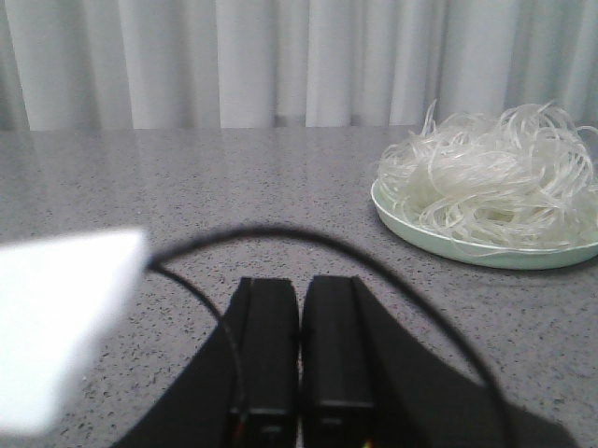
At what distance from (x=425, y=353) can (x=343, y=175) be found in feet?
1.372

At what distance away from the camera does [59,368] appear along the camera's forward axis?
0.209m

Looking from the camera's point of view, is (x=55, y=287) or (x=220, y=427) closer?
(x=220, y=427)

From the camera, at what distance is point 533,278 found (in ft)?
0.968

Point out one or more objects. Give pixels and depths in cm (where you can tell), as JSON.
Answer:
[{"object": "black cable", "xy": [281, 234]}, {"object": "plate", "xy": [486, 250], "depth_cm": 29.6}]

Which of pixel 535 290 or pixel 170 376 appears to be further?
pixel 535 290

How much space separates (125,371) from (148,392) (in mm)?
21

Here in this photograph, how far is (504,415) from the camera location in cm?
6.3

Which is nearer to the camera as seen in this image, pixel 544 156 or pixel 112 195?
pixel 544 156

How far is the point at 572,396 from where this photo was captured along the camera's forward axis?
0.204 meters

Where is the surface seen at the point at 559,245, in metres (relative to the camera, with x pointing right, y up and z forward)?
(0.164, -0.026, 0.292)

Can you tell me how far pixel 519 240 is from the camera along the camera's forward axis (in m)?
0.296

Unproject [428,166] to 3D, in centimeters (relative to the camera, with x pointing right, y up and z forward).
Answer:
(9.3, 2.7, 33.3)

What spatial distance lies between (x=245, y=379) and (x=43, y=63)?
752 millimetres

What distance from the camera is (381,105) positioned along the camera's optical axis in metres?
0.726

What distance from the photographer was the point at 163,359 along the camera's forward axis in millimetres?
230

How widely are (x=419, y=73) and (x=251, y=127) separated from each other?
0.872 feet

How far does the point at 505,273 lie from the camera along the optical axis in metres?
0.300
